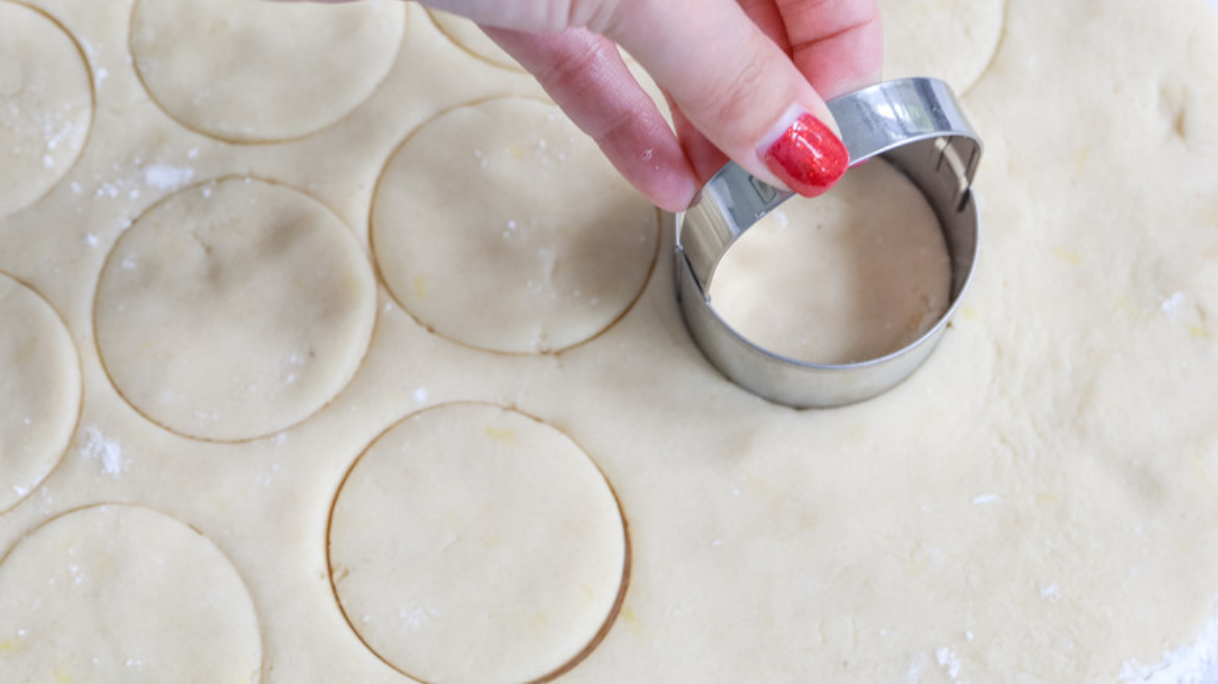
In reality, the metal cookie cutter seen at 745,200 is 6.7 centimetres wide.
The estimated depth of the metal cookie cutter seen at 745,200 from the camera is 28.4 centimetres.
